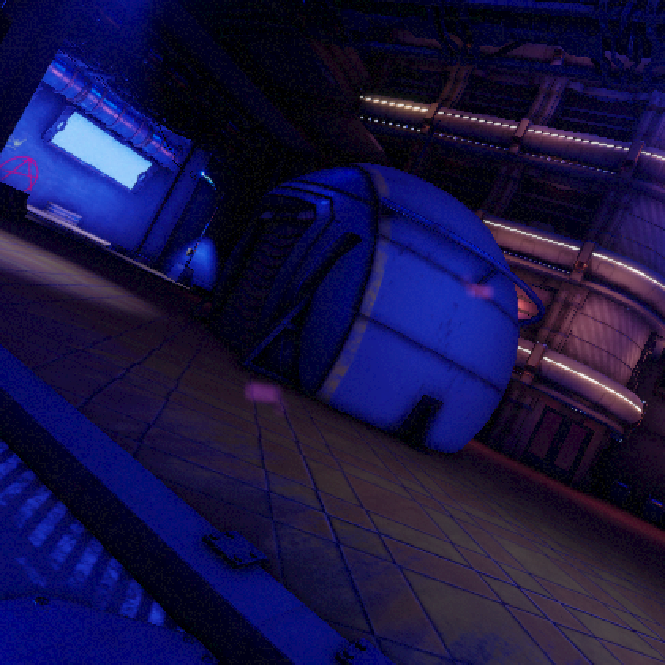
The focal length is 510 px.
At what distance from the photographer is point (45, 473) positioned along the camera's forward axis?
264cm

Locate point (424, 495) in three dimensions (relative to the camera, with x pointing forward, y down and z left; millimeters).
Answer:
(5646, 1847, -1065)

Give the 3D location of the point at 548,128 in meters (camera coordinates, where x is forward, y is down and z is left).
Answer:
(21.84, -9.18, -9.81)

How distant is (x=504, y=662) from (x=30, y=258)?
995 centimetres

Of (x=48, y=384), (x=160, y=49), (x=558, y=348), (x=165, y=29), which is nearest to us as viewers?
(x=48, y=384)

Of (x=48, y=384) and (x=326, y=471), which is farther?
(x=326, y=471)

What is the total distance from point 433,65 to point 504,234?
1194 centimetres

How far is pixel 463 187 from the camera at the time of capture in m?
24.5

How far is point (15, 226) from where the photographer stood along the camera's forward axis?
575 inches

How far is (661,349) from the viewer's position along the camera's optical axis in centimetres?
2271

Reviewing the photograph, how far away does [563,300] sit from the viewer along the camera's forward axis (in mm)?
20287

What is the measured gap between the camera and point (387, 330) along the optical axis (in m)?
8.89

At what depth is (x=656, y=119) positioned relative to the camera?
20.4 metres

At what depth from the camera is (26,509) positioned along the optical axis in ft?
7.63

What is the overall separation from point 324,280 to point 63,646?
7.74 meters

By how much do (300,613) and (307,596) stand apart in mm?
246

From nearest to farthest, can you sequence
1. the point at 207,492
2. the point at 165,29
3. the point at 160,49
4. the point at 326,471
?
the point at 207,492, the point at 326,471, the point at 165,29, the point at 160,49

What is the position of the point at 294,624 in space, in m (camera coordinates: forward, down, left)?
(2.05, 1.17, 0.14)

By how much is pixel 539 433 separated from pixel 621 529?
315 inches

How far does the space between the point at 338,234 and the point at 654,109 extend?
19292 millimetres

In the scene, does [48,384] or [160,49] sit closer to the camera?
[48,384]

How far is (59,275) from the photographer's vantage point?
9.23 meters

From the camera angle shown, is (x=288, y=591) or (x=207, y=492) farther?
(x=207, y=492)
